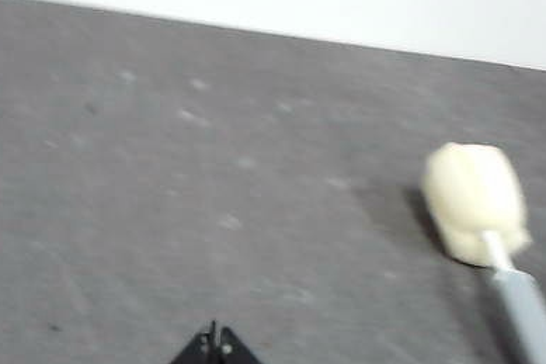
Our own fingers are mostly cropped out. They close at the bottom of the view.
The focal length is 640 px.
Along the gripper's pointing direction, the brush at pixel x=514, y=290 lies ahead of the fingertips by 7.9 inches.
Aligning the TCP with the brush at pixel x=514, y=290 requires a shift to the right.
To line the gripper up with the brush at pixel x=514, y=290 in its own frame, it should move 6.5 inches right and 3.4 inches down.
